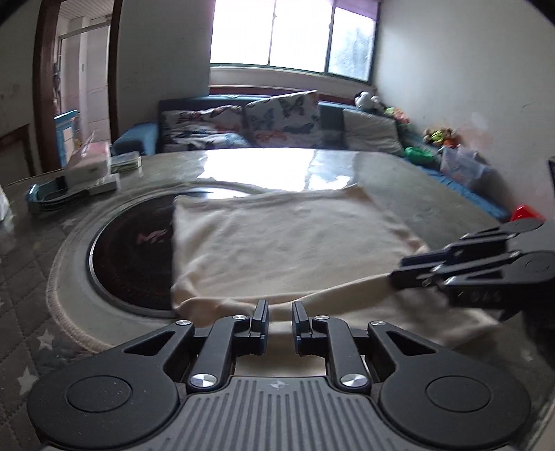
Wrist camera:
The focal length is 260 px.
**Does the surface at (x=460, y=305) or the surface at (x=372, y=69) sit farther from the camera?**
surface at (x=372, y=69)

**i need the depth for the surface at (x=423, y=143)
(Unit: m) Round it.**
2.0

**What's the range from the camera to the table at (x=434, y=205) (m)? Round it.**
0.4

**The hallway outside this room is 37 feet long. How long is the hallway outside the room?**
37 feet

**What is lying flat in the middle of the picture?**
A white piece of cloth

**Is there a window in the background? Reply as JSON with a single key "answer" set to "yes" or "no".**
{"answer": "yes"}

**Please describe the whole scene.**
A pale piece of fabric is spread out on a dark surface in a bright room. Black gripper parts show at the bottom and another black gripper reaches in from the right. Behind them are seating with cushions and a bright window.

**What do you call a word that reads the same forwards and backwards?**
It is called a palindrome.

